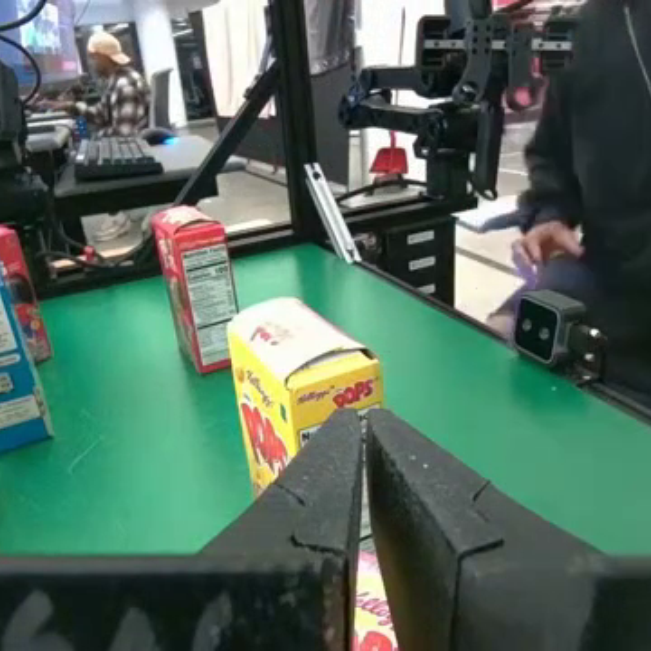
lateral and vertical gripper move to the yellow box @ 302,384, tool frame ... left 0.013 m, then down 0.037 m
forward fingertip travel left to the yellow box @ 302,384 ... 0.100 m
